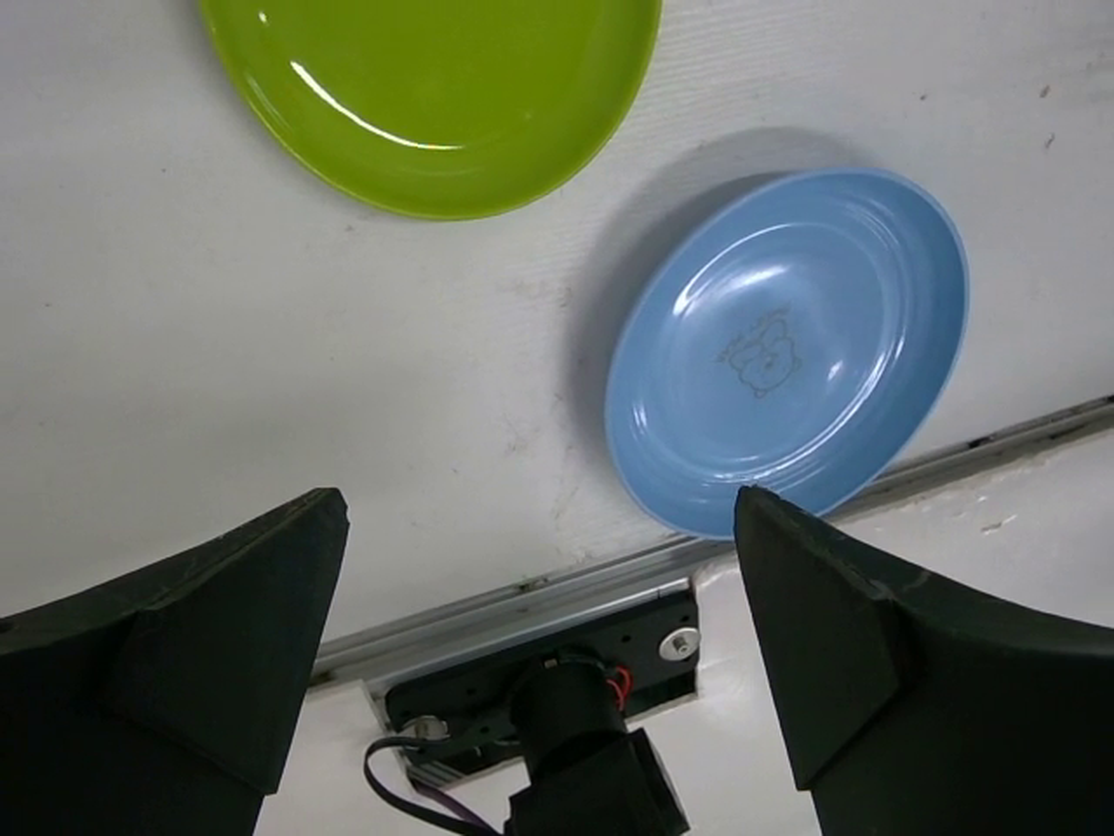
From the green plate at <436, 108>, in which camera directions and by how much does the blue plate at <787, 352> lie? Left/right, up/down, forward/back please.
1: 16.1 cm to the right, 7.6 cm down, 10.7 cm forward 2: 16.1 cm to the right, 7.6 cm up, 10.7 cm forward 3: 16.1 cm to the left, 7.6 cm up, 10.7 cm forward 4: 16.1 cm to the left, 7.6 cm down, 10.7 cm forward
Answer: 1
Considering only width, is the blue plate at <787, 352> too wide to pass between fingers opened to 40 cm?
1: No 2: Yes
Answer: 1
